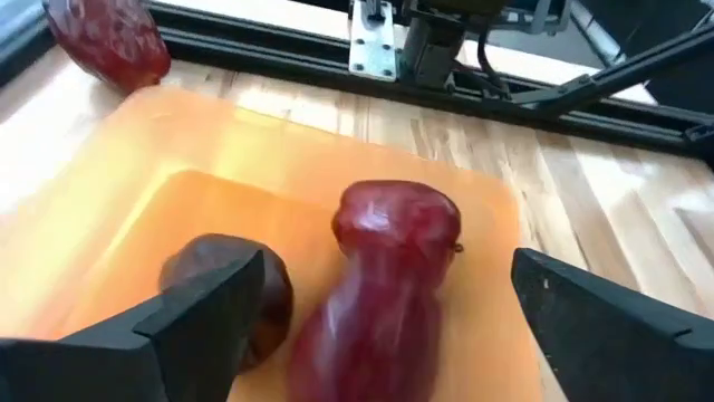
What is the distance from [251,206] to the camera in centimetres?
26.8

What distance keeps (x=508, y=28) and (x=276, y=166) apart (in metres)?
1.79

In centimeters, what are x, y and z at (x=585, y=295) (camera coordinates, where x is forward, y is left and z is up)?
(7.6, -4.8, -1.9)

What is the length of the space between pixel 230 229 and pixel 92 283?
8.5cm

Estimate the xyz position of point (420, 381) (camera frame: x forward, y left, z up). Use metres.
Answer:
(0.159, -0.027, -0.078)

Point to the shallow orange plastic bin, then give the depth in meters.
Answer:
(212, 145), 0.296 meters

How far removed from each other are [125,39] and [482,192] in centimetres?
32.4

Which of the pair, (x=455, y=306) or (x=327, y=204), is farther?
(x=327, y=204)

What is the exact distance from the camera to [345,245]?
214 millimetres

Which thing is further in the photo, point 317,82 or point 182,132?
point 317,82

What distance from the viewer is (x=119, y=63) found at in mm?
289

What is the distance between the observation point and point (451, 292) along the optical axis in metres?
0.26

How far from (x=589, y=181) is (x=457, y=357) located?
0.25 m

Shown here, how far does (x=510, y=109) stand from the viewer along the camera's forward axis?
0.39m

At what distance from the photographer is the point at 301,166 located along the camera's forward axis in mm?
301

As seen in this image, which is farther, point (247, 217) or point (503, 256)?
point (503, 256)

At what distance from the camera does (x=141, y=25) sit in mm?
296

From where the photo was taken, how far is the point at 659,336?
6.0 cm
